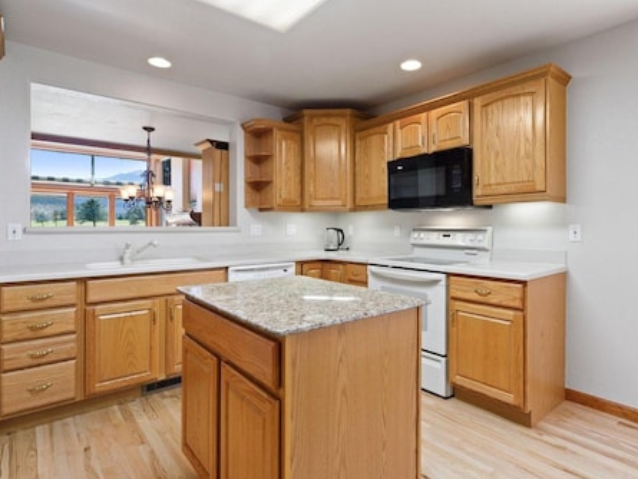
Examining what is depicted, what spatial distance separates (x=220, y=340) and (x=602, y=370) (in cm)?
233

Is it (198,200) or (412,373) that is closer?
(412,373)

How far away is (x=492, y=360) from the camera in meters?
2.38

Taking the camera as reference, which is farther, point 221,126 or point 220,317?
point 221,126

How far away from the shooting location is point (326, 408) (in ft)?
4.13

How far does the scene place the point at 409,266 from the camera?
115 inches

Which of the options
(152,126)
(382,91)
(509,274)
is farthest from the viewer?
(152,126)

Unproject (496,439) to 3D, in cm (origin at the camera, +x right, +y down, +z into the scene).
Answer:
(98, 110, 215)

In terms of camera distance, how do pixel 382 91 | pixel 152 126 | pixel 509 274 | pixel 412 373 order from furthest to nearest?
pixel 152 126 → pixel 382 91 → pixel 509 274 → pixel 412 373

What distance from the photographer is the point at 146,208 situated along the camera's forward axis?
426cm

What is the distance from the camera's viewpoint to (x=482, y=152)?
9.10 ft

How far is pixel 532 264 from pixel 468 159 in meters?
0.85

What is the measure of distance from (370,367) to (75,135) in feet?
13.7

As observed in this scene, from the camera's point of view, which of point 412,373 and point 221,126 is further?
point 221,126

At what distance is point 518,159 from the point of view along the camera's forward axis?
256cm

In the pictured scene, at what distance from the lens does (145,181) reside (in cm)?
447

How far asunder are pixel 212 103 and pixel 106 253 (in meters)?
1.52

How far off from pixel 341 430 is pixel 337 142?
9.79 ft

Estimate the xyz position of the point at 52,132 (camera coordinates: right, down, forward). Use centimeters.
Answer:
(-241, -97, 407)

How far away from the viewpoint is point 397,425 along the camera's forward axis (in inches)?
56.9

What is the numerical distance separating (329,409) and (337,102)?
10.7 feet

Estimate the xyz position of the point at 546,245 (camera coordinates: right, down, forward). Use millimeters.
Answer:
(1555, 44, 2678)

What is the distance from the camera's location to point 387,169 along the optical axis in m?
3.50
